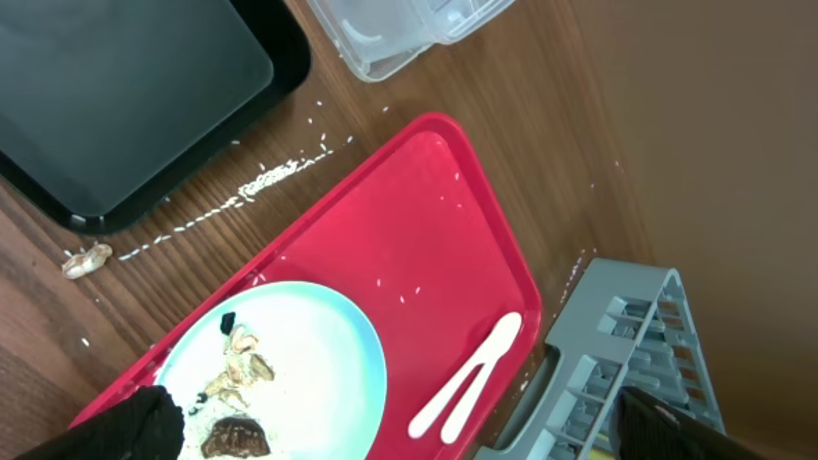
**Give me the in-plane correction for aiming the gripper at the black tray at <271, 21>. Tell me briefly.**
Shift it 8.3 cm left and 7.8 cm up.

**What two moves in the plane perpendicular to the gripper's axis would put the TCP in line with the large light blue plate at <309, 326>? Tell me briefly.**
The gripper should go 6.5 cm left and 13.2 cm down.

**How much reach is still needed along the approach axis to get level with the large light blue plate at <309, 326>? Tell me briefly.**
Roughly 21.3 cm ahead of the tips.

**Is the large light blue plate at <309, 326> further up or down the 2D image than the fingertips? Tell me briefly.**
In the 2D image, the large light blue plate at <309, 326> appears further up.

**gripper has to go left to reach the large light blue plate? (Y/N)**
Y

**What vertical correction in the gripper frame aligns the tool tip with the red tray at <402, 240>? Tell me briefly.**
It's 9.9 cm down in the gripper's frame.

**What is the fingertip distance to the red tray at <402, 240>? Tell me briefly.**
The gap is 31.6 cm.

